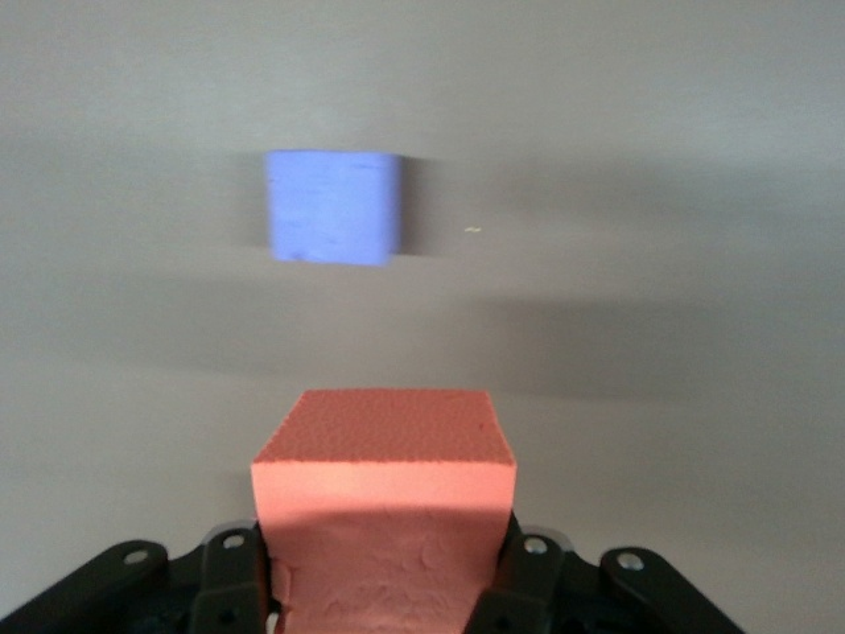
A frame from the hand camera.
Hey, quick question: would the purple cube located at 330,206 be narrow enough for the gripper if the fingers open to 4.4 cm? No.
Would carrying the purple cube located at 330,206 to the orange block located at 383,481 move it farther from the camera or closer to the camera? Closer.
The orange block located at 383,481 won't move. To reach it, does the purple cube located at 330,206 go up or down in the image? Down.
